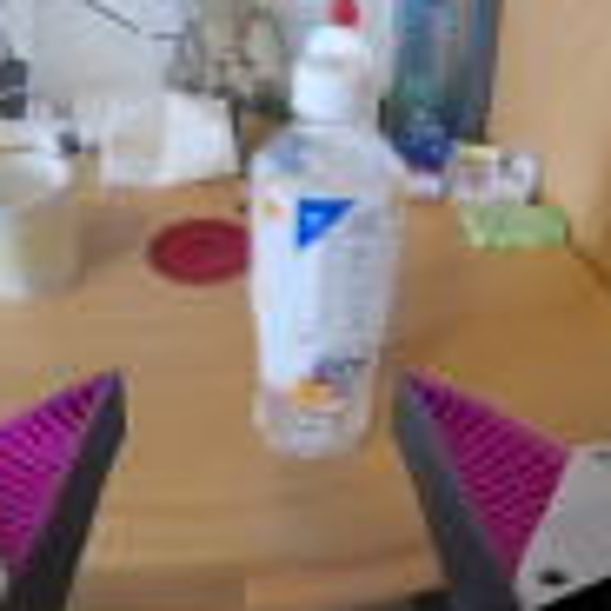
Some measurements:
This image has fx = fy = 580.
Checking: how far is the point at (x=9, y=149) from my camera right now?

58.6 centimetres.

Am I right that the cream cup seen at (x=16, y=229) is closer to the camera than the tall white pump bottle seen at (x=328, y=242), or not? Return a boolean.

False

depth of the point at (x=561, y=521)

8.7 centimetres.

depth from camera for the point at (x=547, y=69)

45.4 centimetres.

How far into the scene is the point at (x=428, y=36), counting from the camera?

58.5 centimetres.

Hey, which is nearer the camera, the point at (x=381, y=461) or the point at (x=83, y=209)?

The point at (x=381, y=461).

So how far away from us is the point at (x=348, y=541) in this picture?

27.7 centimetres.

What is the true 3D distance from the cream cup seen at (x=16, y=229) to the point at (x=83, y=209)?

15.2 centimetres.

